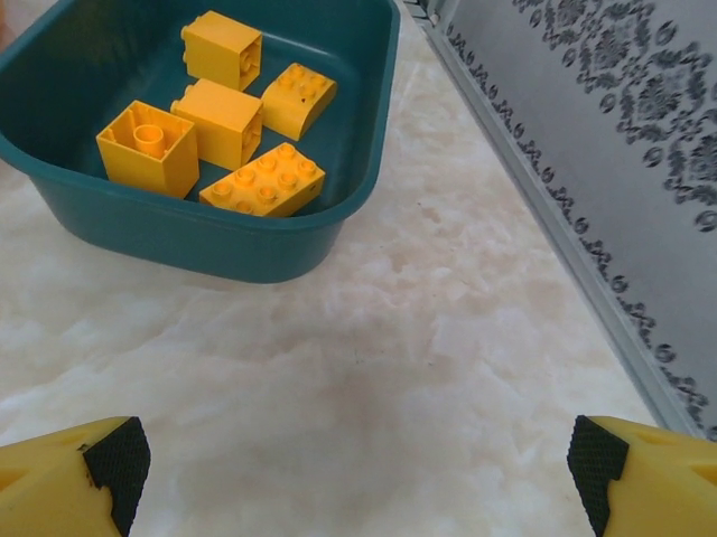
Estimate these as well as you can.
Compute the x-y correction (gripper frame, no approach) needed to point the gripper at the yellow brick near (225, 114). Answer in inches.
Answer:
left by 2.8 in; up by 1.8 in
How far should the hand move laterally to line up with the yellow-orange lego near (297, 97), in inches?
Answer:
left by 1.5 in
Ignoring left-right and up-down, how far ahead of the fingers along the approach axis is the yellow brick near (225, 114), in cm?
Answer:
18.5 cm
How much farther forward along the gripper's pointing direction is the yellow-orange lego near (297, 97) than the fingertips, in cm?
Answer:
23.6 cm
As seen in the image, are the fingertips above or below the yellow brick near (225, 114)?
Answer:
below
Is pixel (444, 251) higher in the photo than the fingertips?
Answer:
yes
